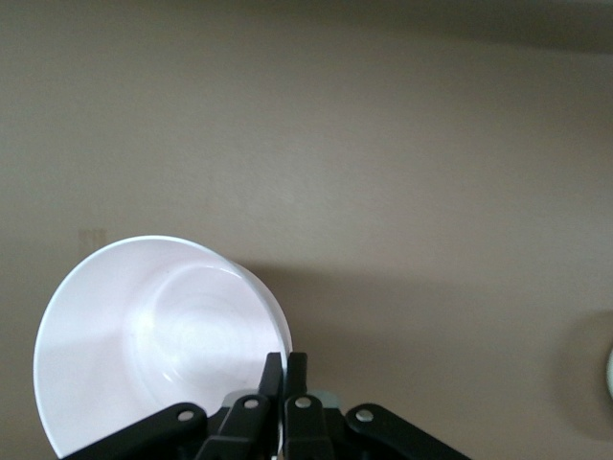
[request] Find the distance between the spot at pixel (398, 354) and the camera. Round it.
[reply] 32 cm
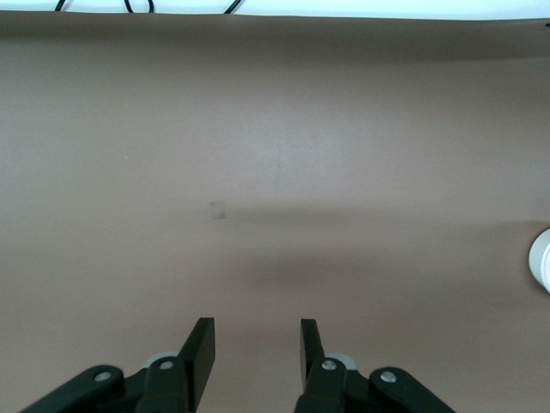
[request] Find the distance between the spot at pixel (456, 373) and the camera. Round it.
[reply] 51 cm
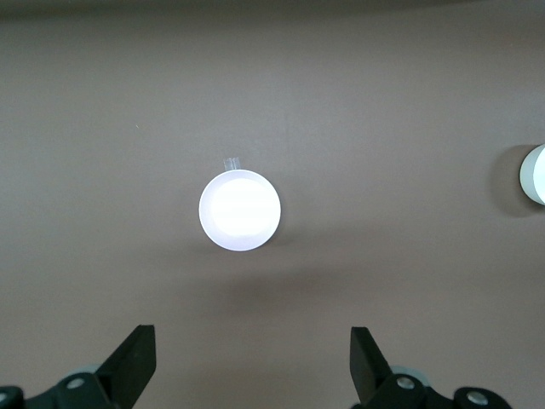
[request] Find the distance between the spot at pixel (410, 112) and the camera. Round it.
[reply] 52 cm
